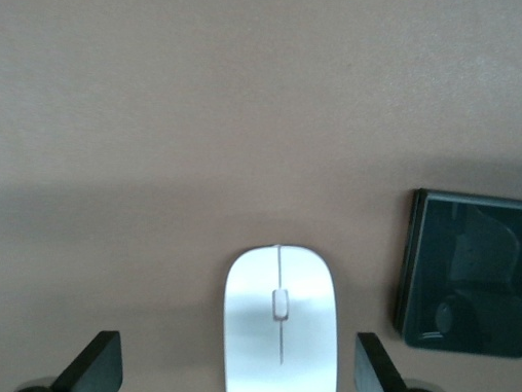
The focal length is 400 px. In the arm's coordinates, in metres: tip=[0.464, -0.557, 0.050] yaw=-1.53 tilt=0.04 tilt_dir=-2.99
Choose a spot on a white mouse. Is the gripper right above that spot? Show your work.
White mouse: pixel (278, 341)
Spot straight below the gripper: (242, 322)
Error right in the picture ≈ 0.019 m
Error up in the picture ≈ -0.010 m
Picture right, in the arm's axes = (cos(yaw), sin(yaw)) = (cos(-1.53), sin(-1.53)) = (0.041, -0.999)
Picture up, in the arm's axes = (-sin(yaw), cos(yaw)) = (0.999, 0.041)
Move = error right × picture right + error up × picture up = 0.019 × (0.041, -0.999) + (-0.010) × (0.999, 0.041) = (-0.009, -0.019) m
Goal = tip + move = (0.464, -0.557) + (-0.009, -0.019) = (0.455, -0.576) m
Length of the move = √((-0.009)² + (-0.019)²) = 0.021 m
Lined up (within 0.02 m)? 0.021 ≥ 0.02, so no
